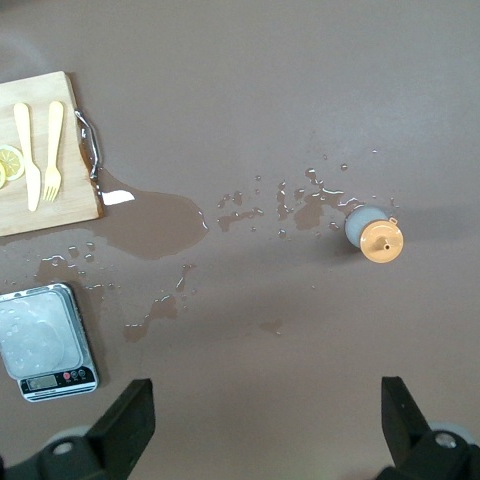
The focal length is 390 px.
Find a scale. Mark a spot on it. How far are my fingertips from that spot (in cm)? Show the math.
Where the fingertips would meet: pixel (268, 382), depth ≈ 16.4 cm
Scale: pixel (35, 324), depth ≈ 65.8 cm
Ahead = object depth − fingertip depth = 65.8 − 16.4 = 49.4 cm
Right of the fingertips ≈ -43.3 cm
Down from the fingertips ≈ 8.3 cm
Distance = √(ahead² + right² + down²) = √(49.4² + (-43.3)² + 8.3²) = 66.2 cm
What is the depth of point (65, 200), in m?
0.643
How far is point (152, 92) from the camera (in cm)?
62.5
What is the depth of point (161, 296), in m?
0.678
